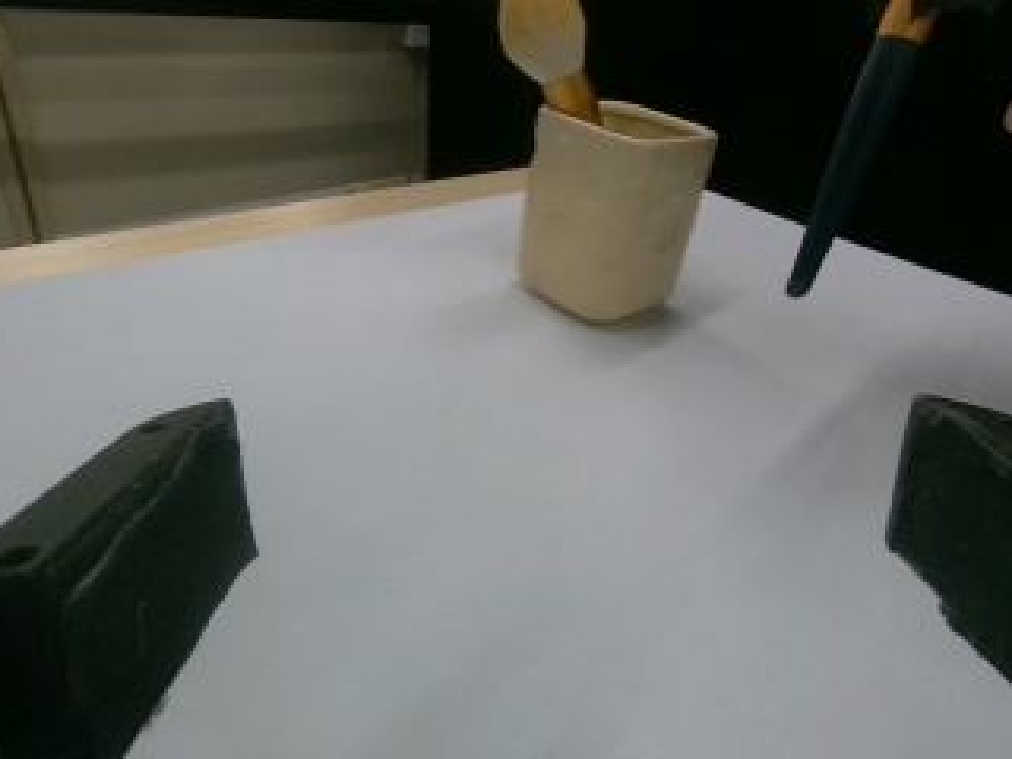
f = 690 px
Question: Before I go further, how long is the cup @ (x=618, y=175)? Reply in plain English.
Answer: The maximum extent of the cup @ (x=618, y=175) is roughly 13.9 centimetres.

Question: The cup @ (x=618, y=175) width? Reply in plain English.
Answer: The cup @ (x=618, y=175) measures 9.9 centimetres across.

Question: In this picture, how far from the camera is the cup @ (x=618, y=175)? Reply in plain English.
Answer: Measured from the camera, the cup @ (x=618, y=175) is 35.1 centimetres away.

